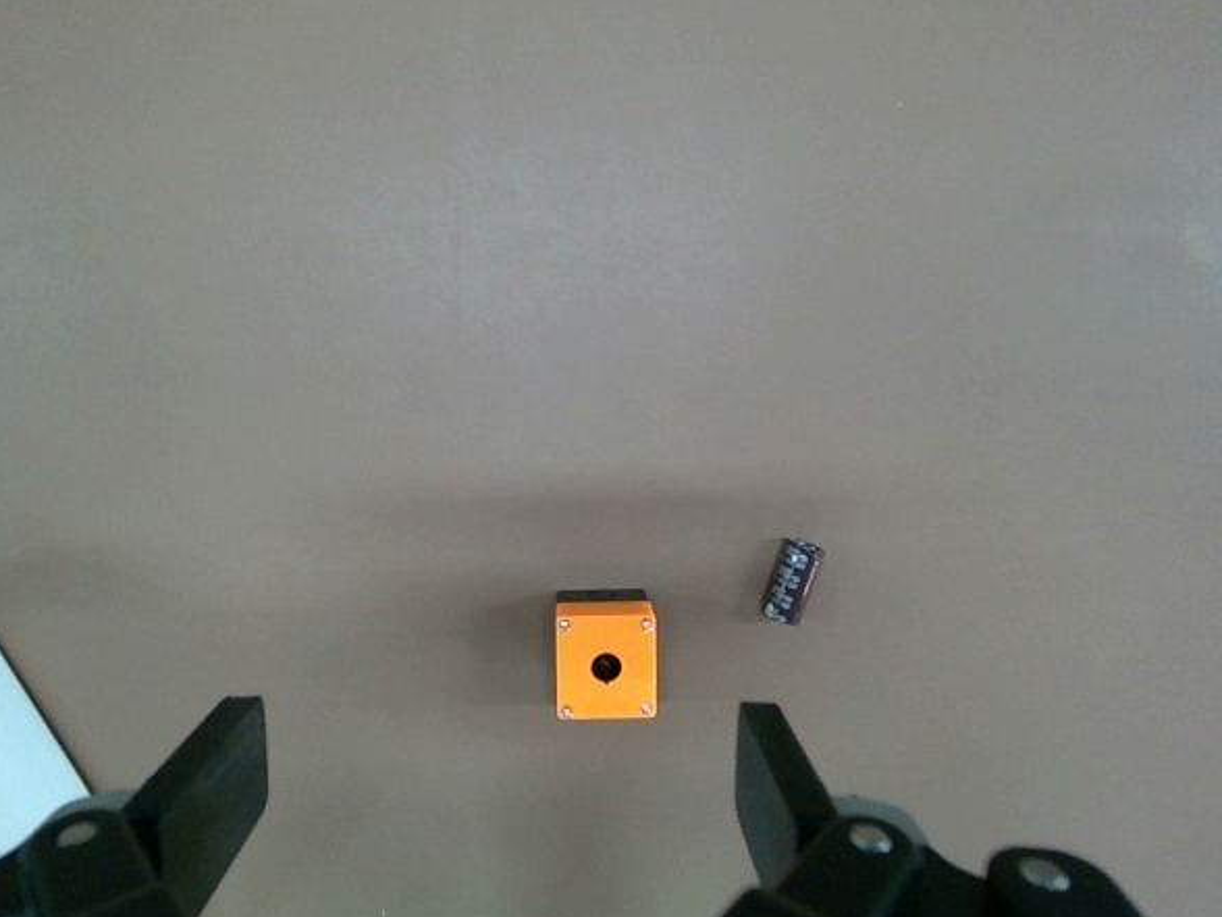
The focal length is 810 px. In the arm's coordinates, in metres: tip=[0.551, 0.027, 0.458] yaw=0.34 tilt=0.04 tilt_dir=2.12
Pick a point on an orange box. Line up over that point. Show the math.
Orange box: at (605, 629)
Going straight down, the gripper lands at: (547, 460)
Gap right in the image ≈ 0.041 m
Gap up in the image ≈ -0.117 m
Image right, in the arm's axes = (cos(yaw), sin(yaw)) = (cos(0.34), sin(0.34)) = (0.943, 0.333)
Image up, in the arm's axes = (-sin(yaw), cos(yaw)) = (-0.333, 0.943)
Move = gap right × image right + gap up × image up = 0.041 × (0.943, 0.333) + (-0.117) × (-0.333, 0.943) = (0.078, -0.097) m
Target = tip + move = (0.551, 0.027) + (0.078, -0.097) = (0.629, -0.070) m
Length of the move = √(0.078² + (-0.097)²) = 0.124 m
Lined up before the move (within 0.02 m)? 0.124 ≥ 0.02, so no
